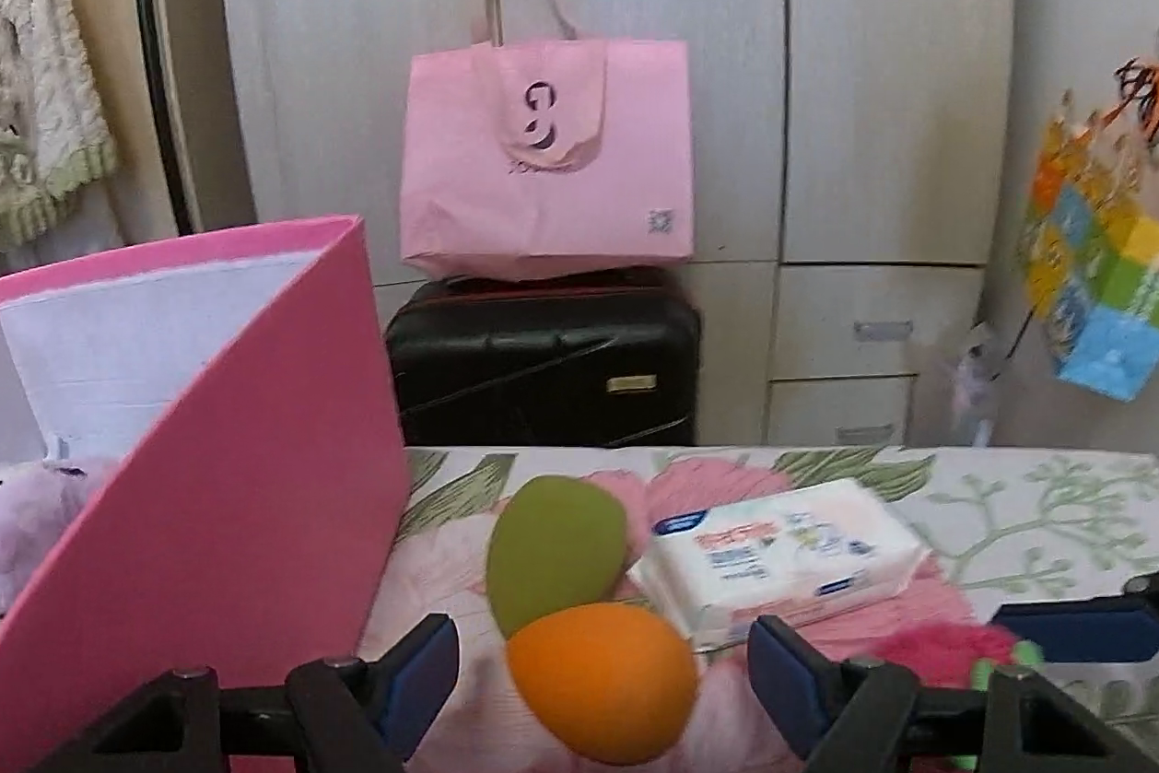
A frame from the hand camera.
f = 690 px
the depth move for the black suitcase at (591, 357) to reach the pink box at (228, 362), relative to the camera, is closer
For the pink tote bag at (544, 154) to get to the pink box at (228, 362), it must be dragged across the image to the left.
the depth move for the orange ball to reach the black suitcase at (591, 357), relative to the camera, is farther
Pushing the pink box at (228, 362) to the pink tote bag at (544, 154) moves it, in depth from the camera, farther
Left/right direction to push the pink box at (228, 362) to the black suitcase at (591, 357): right.
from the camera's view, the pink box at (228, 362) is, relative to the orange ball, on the left.
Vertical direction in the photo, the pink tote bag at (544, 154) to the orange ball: down.
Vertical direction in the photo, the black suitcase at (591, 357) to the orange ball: down.
